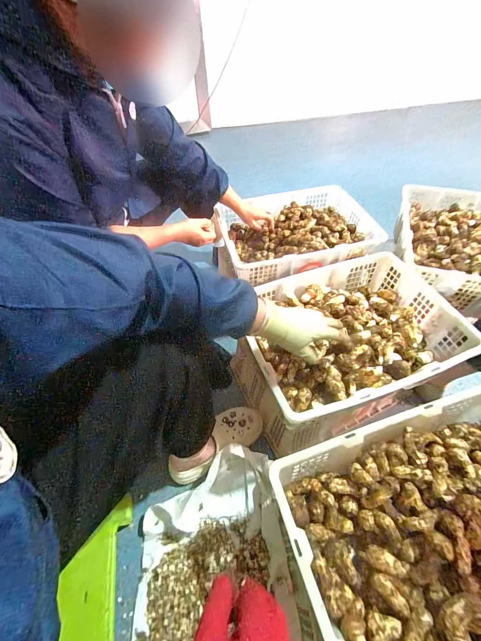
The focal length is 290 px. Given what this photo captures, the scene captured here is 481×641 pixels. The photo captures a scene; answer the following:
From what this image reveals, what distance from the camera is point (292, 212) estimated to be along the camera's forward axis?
1.022 m

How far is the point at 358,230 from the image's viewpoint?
94.9cm

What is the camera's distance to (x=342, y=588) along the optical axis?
17.11 inches

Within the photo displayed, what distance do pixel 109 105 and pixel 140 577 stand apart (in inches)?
37.79

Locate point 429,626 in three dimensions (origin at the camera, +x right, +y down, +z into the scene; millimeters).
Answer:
(250, 407, 383)

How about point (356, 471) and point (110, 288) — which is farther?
point (356, 471)

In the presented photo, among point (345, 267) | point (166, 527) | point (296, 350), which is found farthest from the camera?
point (345, 267)

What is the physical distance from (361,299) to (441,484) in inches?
17.63

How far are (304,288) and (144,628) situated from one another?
2.689ft

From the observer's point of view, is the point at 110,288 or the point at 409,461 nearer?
the point at 110,288

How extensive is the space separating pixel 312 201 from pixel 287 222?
0.523ft

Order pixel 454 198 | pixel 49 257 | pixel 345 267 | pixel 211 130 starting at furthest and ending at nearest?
pixel 211 130 > pixel 454 198 > pixel 345 267 > pixel 49 257

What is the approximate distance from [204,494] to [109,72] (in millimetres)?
869

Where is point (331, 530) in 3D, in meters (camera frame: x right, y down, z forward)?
(0.156, 0.359, 0.495)

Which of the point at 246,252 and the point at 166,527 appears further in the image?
the point at 246,252

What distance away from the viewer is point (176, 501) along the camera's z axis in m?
0.720

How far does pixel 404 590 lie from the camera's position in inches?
16.55

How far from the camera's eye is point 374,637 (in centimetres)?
38.3

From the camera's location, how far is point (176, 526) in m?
0.646

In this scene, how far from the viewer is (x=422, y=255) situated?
0.884 m

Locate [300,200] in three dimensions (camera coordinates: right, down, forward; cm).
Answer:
(22.4, -44.5, 107.6)

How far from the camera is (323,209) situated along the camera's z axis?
108.4 cm

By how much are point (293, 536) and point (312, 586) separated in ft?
0.185
